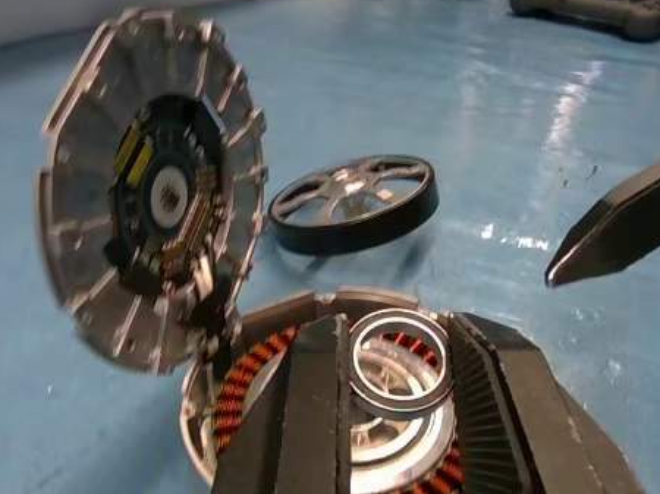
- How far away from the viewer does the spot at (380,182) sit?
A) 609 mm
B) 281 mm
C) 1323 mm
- B
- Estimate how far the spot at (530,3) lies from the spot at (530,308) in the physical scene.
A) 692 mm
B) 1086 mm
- A
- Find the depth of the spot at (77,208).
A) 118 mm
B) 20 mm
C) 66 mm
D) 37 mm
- A
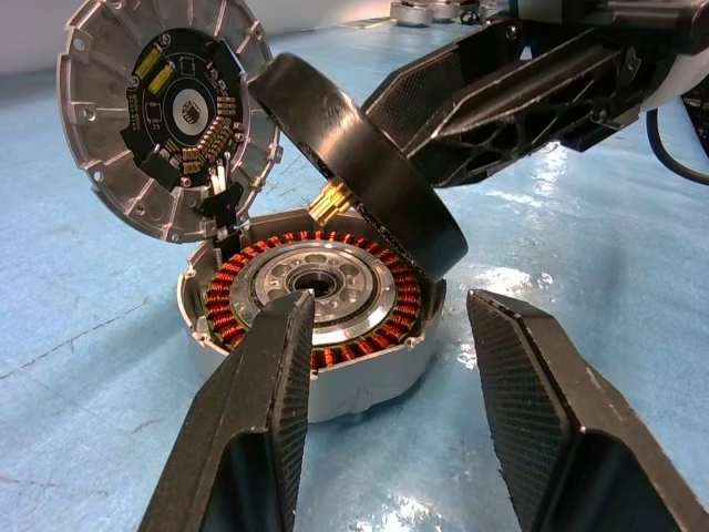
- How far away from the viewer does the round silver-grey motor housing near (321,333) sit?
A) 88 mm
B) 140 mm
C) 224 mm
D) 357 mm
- B
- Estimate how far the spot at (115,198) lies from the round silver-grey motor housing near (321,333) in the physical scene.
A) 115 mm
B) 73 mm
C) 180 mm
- B
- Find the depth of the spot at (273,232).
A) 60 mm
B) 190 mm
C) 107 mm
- B
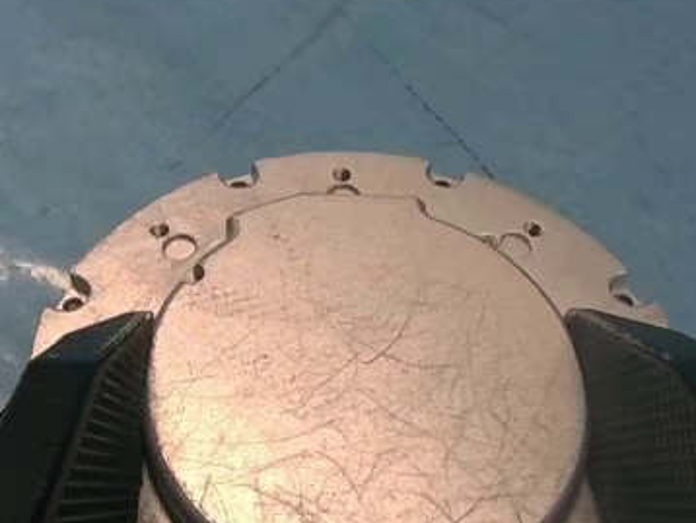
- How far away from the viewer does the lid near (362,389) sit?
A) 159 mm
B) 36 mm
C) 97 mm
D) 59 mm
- C
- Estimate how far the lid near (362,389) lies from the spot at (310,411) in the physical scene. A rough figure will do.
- 7 mm
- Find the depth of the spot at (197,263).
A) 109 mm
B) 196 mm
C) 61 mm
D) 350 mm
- A
